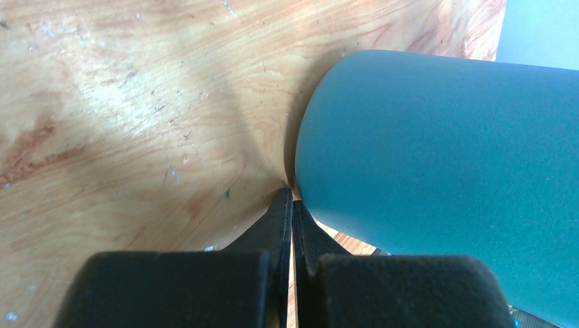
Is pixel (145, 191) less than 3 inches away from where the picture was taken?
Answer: no
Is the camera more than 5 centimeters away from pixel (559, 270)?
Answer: yes
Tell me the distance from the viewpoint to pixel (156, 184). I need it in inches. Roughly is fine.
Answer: 4 inches
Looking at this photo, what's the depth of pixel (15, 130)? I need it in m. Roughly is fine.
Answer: 0.07 meters
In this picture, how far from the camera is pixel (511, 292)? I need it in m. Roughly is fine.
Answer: 0.10 meters
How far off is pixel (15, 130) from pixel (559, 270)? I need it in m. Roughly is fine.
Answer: 0.16 meters
